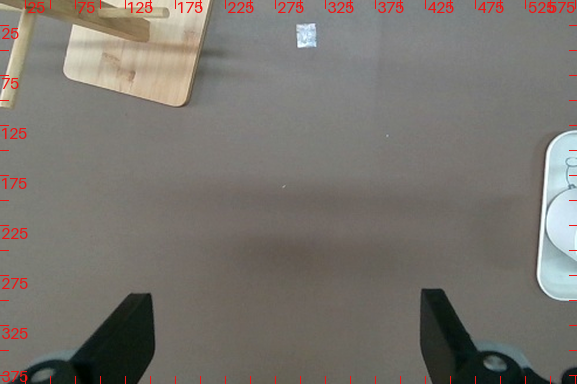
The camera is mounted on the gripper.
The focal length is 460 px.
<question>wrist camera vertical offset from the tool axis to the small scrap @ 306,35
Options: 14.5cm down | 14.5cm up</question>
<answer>14.5cm up</answer>
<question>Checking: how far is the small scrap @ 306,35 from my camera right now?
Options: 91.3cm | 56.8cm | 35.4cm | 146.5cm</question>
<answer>56.8cm</answer>
